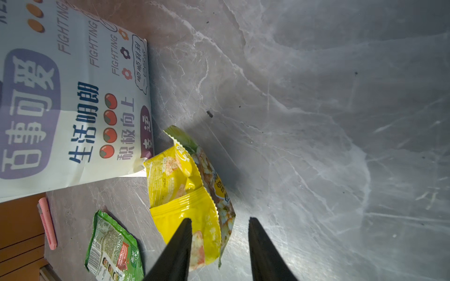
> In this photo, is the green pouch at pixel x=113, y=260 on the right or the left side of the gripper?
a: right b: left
b
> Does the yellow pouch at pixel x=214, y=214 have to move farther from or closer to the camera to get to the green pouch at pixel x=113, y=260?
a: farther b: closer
a
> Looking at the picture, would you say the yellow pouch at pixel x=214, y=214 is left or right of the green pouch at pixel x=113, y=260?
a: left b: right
b
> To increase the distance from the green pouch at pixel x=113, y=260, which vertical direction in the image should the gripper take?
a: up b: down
a
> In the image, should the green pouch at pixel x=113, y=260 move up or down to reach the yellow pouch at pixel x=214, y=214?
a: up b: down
a
